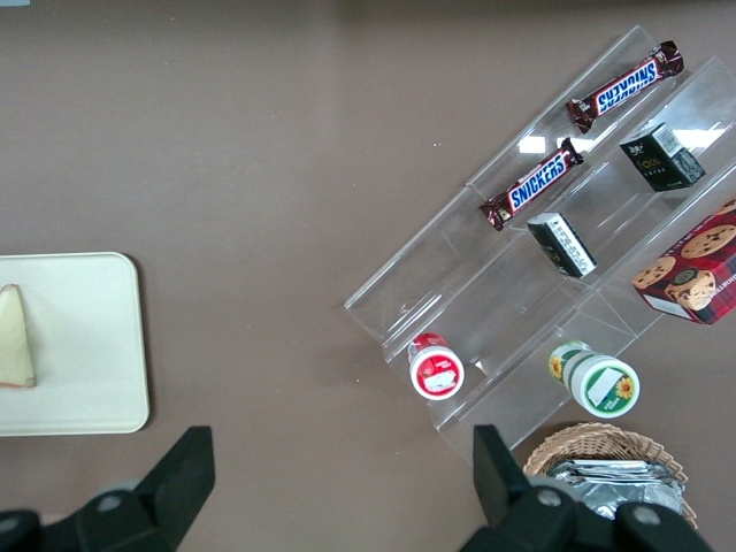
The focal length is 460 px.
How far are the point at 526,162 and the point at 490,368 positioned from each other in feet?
0.90

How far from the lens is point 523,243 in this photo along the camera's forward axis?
60.6 centimetres

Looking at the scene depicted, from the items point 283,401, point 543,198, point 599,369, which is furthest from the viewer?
point 283,401

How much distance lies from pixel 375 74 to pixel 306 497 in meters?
0.59

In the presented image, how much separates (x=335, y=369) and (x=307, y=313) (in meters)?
0.09

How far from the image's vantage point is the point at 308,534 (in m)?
0.66

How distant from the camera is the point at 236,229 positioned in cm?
61.6

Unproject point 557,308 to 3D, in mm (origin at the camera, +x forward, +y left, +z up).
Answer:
(609, -242, -48)

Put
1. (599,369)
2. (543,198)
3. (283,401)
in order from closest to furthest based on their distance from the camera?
1. (599,369)
2. (543,198)
3. (283,401)

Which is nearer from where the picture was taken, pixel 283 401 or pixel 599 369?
pixel 599 369

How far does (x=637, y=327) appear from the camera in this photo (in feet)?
1.62

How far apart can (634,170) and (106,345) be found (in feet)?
2.44

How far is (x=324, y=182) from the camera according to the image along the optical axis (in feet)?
1.99

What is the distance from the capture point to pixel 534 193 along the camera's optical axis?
0.53 meters

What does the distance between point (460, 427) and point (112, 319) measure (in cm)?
49.3

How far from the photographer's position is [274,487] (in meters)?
0.65

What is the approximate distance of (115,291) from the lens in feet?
2.05

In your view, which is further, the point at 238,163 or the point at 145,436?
the point at 145,436

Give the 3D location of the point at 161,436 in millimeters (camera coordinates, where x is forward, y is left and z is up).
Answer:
(653, 304, -233)

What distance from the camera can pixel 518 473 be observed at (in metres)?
0.11

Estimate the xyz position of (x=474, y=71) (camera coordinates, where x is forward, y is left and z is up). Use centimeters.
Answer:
(59.0, -12.8, 25.9)

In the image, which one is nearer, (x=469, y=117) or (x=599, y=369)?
(x=599, y=369)

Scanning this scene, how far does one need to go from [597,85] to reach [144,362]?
2.318ft
